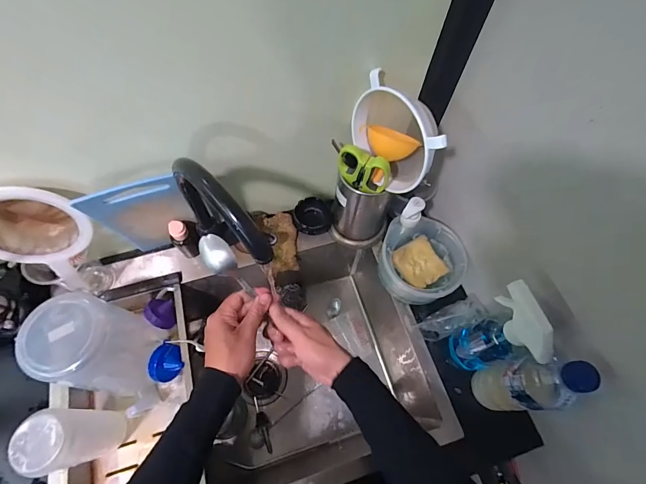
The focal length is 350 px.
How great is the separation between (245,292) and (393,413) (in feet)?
0.834

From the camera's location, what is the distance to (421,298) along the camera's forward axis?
57.2cm

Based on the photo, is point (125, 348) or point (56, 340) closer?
point (56, 340)

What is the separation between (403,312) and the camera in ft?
2.037

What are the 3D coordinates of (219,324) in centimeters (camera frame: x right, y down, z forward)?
(-13.2, 10.5, 44.4)

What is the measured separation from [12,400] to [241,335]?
417mm

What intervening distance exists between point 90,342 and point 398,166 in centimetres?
49.5

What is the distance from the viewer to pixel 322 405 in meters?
0.738

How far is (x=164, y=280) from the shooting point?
0.628 metres

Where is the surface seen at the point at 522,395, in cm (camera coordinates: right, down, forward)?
(25.2, 19.4, 44.0)

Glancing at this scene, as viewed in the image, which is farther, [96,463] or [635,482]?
[96,463]

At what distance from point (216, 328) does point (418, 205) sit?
346mm

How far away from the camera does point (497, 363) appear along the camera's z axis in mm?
479

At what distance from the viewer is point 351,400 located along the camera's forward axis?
46.6 centimetres

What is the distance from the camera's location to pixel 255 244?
58.9 centimetres

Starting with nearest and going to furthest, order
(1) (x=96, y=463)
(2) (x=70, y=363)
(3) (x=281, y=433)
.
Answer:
(2) (x=70, y=363), (1) (x=96, y=463), (3) (x=281, y=433)

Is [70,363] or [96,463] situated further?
[96,463]

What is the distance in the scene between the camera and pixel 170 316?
0.629 m

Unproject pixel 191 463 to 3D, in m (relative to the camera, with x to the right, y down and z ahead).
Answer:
(-0.138, 0.231, 0.364)

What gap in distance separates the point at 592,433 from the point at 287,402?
52.6cm

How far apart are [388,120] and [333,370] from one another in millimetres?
369

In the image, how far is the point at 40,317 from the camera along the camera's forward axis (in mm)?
447

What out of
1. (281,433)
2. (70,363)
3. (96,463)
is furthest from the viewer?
(281,433)
